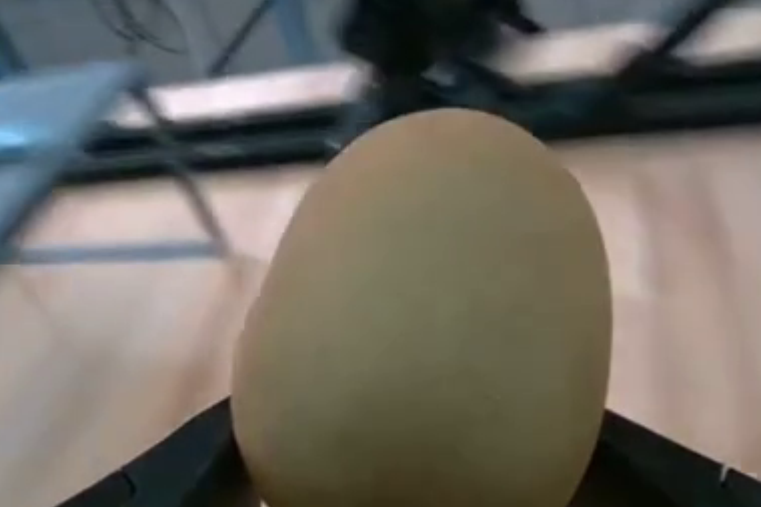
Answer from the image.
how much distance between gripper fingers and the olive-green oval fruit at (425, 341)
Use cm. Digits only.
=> 3.9
